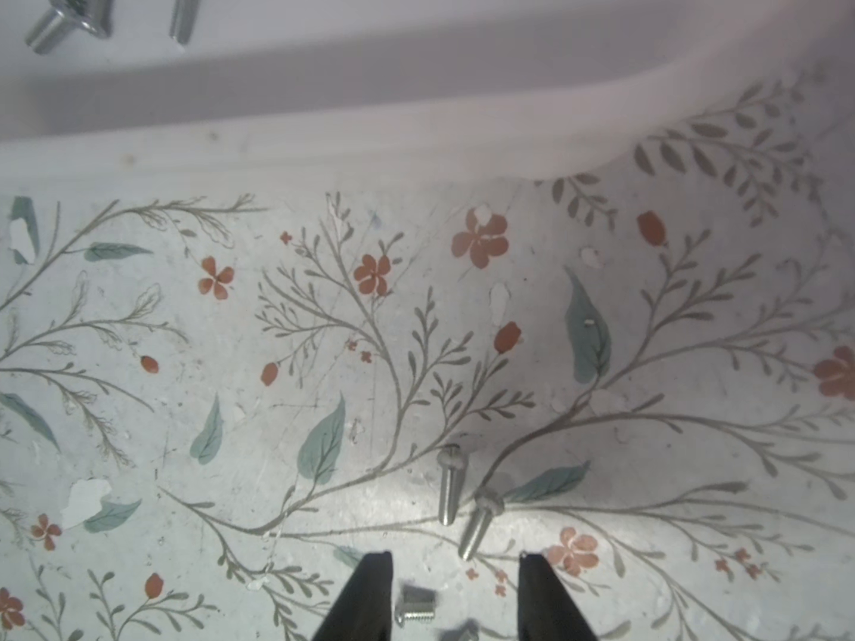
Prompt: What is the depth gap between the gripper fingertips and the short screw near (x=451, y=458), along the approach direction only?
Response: 39mm

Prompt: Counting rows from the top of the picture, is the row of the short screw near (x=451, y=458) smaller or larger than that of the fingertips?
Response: smaller

